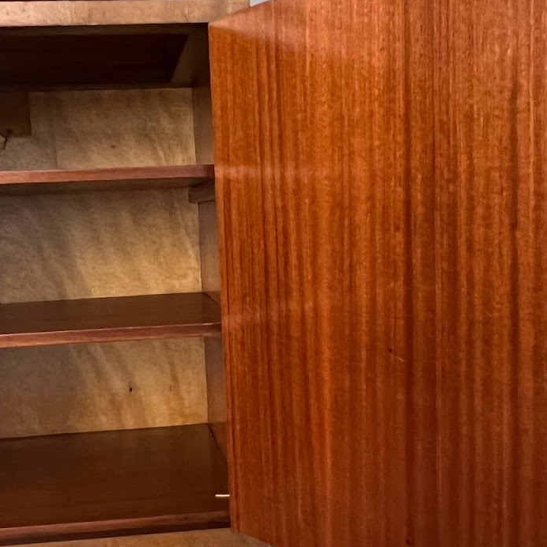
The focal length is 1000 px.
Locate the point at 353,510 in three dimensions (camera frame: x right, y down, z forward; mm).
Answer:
(77, 229, 961)

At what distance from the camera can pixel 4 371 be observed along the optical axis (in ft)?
5.25

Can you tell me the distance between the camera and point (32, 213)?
5.23 ft

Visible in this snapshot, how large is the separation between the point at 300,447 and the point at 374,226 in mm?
255

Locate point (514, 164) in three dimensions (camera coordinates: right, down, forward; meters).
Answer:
(0.19, -0.08, 0.78)

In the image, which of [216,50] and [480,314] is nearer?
[480,314]

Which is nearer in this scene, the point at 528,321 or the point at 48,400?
the point at 528,321

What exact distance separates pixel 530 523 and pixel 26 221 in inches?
40.8

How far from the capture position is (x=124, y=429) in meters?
1.62

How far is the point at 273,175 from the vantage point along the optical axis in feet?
3.30

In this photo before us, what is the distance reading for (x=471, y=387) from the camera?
2.73 feet

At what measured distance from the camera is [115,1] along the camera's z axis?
107 centimetres

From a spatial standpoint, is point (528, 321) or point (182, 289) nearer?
point (528, 321)

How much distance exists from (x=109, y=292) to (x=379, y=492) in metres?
0.79

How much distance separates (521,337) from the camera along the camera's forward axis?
0.79m

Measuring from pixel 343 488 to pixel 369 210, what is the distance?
275 mm

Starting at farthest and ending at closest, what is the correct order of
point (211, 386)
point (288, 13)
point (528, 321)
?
point (211, 386), point (288, 13), point (528, 321)

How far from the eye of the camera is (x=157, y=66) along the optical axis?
1417 millimetres

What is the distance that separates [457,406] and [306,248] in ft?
0.74

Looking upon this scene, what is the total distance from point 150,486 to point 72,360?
0.40 m

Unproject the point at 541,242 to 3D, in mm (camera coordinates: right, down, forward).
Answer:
(204, -24, 769)

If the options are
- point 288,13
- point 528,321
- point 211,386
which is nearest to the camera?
point 528,321

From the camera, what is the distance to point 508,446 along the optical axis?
81 centimetres
